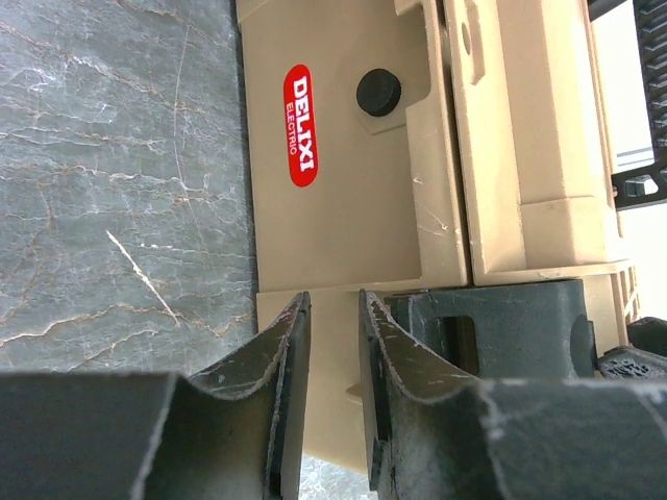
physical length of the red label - 7.7 cm.
